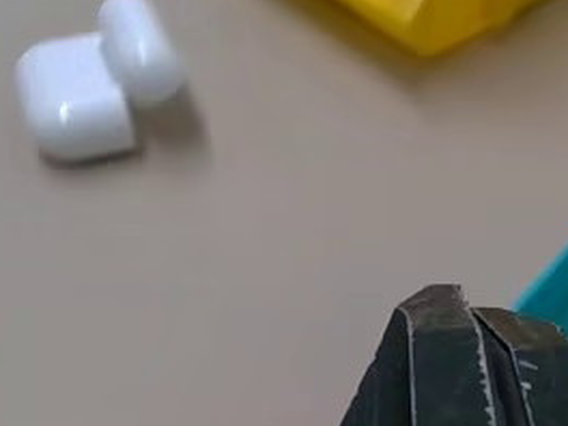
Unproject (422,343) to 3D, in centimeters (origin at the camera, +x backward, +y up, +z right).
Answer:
(-7.3, -1.1, 1.2)

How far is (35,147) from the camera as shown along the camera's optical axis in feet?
0.945

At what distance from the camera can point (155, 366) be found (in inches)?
8.87

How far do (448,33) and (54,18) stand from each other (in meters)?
0.148

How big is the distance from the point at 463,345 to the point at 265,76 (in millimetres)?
250

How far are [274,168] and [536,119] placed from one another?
9.6 cm

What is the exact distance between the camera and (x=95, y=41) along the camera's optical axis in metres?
0.295

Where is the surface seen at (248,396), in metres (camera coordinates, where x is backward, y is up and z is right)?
(-0.218, -0.047, -0.009)

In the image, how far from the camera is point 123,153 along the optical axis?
0.286 meters

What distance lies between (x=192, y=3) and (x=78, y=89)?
0.086 meters

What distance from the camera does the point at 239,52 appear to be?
32.5cm

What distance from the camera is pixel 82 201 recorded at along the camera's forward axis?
0.271 m

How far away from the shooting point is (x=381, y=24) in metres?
0.304

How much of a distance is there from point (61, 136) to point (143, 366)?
85 mm

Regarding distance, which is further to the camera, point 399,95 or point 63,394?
point 399,95

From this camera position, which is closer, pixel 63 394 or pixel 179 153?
pixel 63 394

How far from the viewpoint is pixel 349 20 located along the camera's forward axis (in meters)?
0.341

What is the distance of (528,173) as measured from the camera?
0.276 meters

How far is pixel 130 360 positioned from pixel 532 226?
12.6 centimetres

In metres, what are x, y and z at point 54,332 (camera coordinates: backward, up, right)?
(-0.234, -0.032, -0.060)
